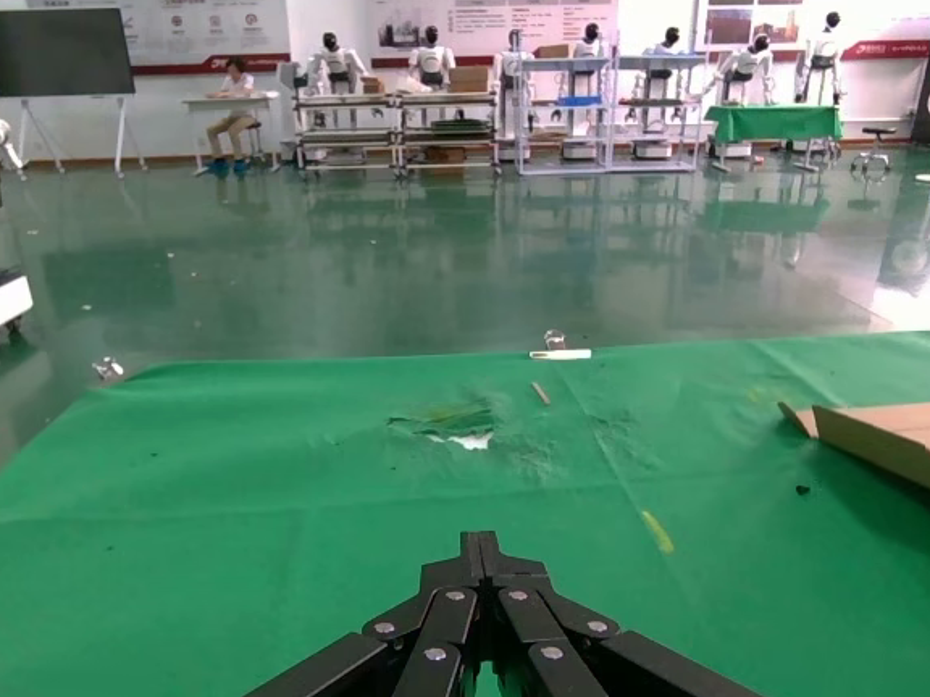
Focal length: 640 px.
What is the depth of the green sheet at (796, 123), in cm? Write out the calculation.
True size: about 93.0 cm
Endpoints: (716, 125), (840, 122)
Size in pixels = sqrt((840 - 716)^2 + (125 - 122)^2) = 124 px
Depth = focal length * true size / size in pixels = 640 * 93.0 / 124 = 480.0 cm
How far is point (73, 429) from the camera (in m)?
0.575
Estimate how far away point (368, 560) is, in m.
0.416
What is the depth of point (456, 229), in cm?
383.5
